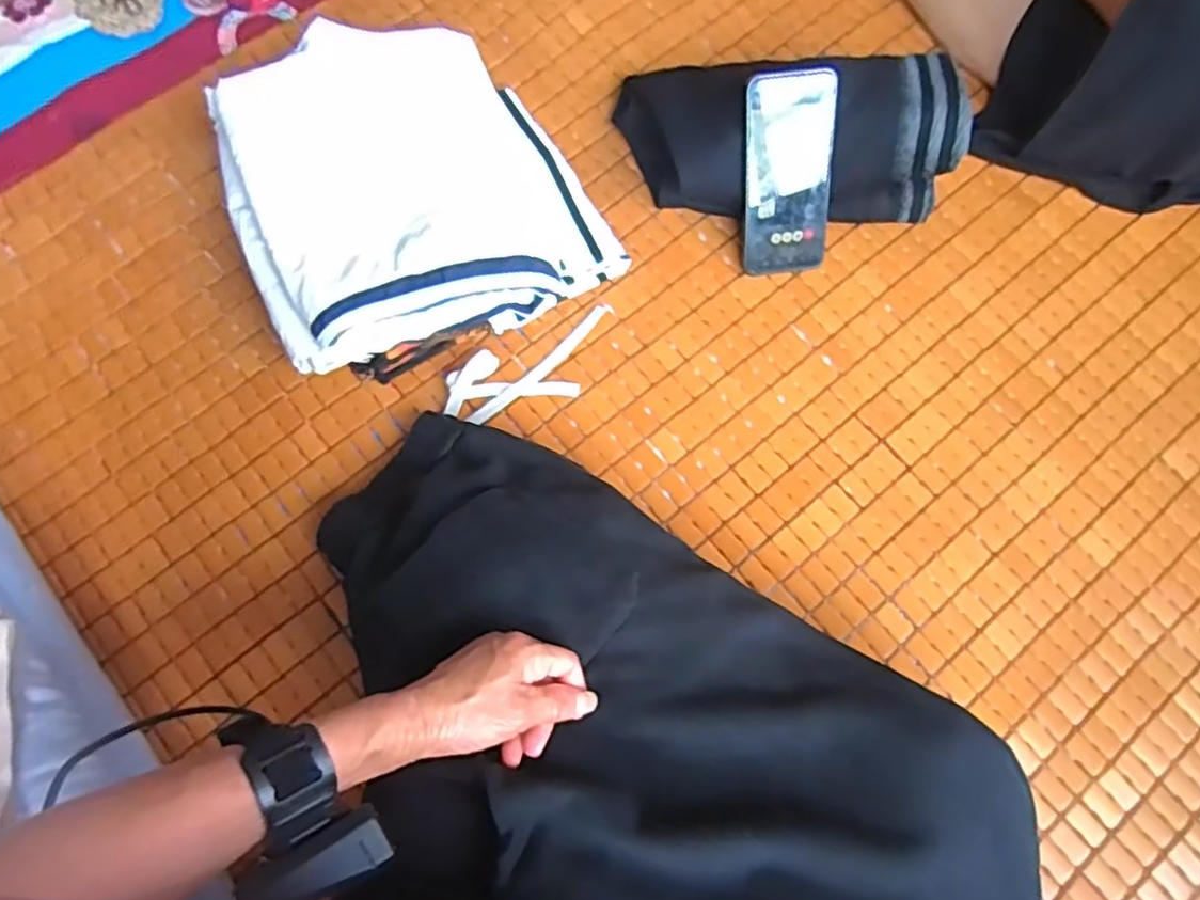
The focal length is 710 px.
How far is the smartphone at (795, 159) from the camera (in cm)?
63.9
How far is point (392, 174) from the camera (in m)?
0.586
